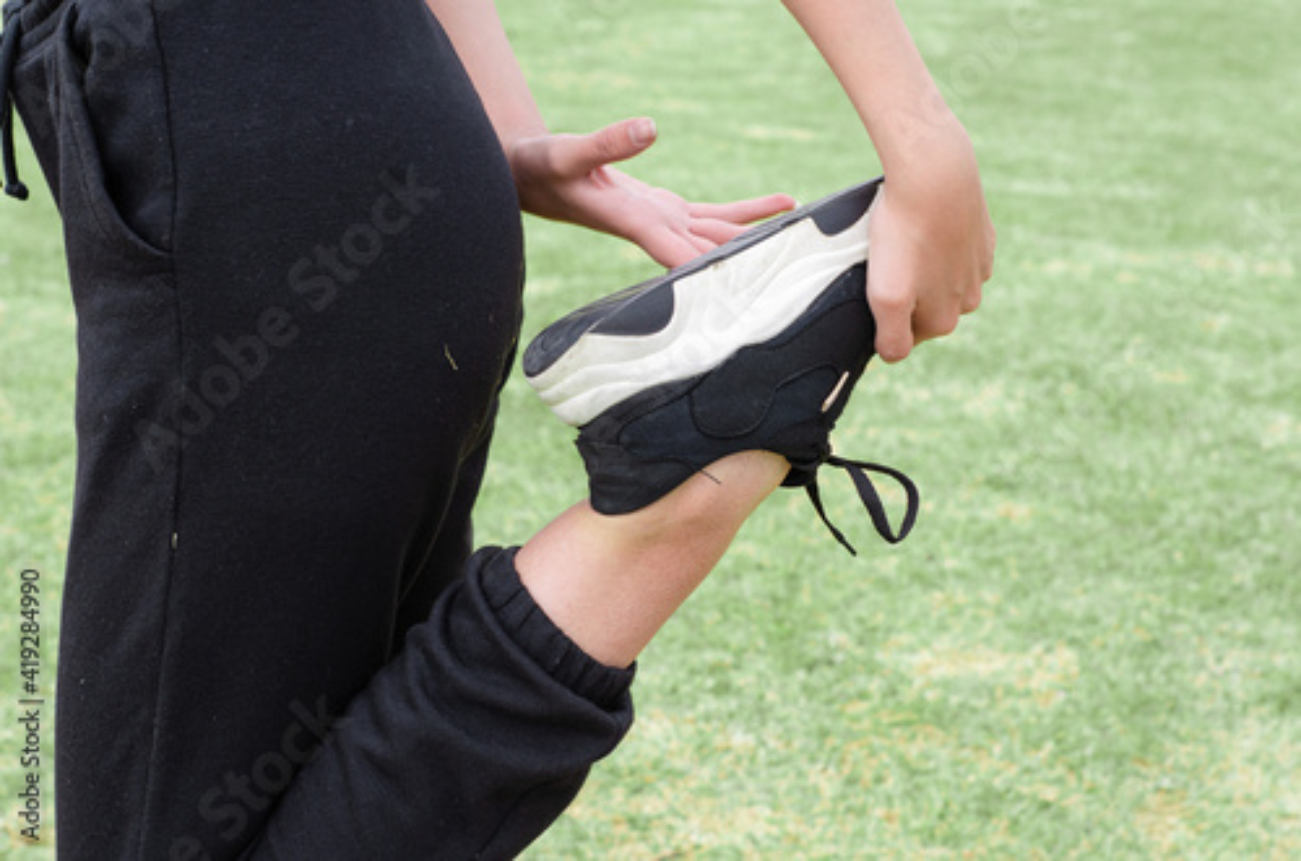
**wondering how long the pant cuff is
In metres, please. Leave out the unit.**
0.12

